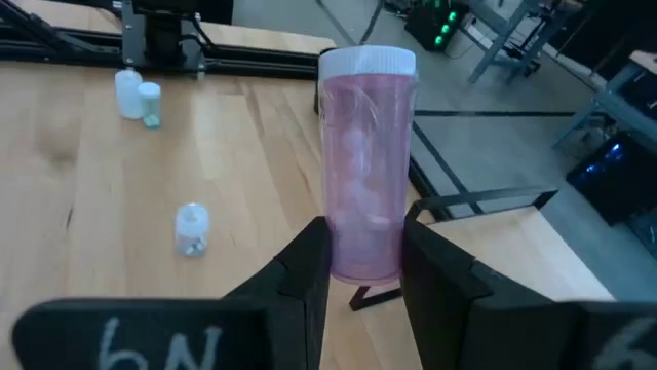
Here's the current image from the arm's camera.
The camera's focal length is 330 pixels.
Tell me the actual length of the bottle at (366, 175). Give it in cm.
6.6 cm
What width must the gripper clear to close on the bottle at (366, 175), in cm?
2.5 cm
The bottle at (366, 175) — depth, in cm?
9.0 cm
